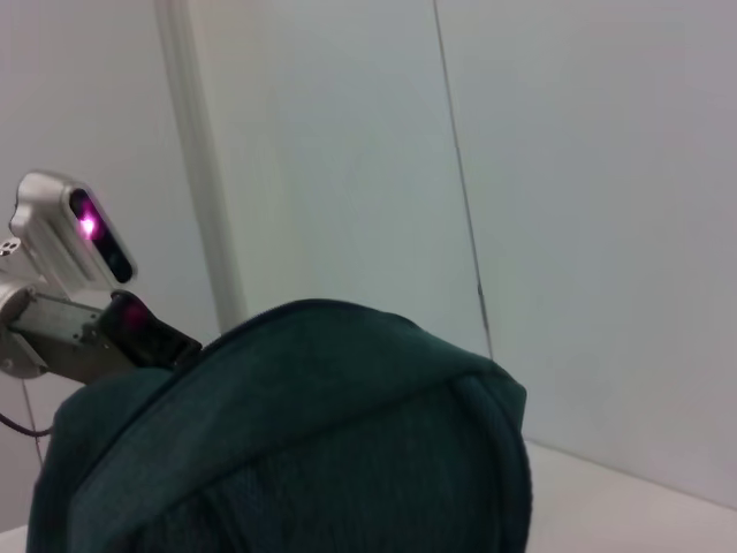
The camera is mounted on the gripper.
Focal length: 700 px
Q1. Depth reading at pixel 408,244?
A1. Estimated at 0.73 m.

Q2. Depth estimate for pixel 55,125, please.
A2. Around 1.30 m.

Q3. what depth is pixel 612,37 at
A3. It's roughly 0.47 m from the lens.

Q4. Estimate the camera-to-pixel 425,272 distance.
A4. 0.71 m, roughly.

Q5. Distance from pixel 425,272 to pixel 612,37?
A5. approx 0.31 m

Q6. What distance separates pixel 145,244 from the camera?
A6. 1.36 m.

